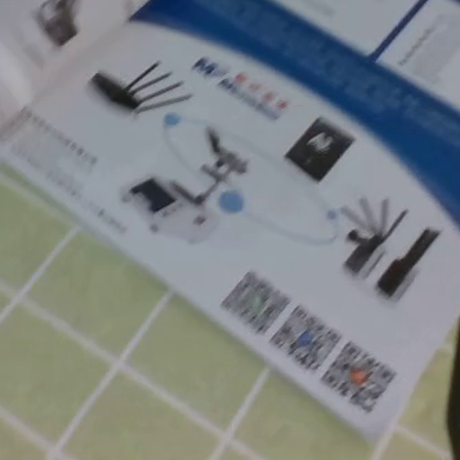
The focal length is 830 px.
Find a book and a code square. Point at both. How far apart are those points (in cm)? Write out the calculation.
Book: pixel (283, 73), depth ≈ 40.2 cm
Code square: pixel (304, 336), depth ≈ 33.0 cm
Difference in the image plane ≈ 11.1 cm
Depth difference = 40.2 - 33.0 = 7.2 cm
Total distance = sqrt(difference in the image plane^2 + depth difference^2) = sqrt(11.1^2 + 7.2^2) = 13.2 cm
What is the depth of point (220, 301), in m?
0.336
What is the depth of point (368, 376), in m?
0.322
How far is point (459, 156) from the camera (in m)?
0.381
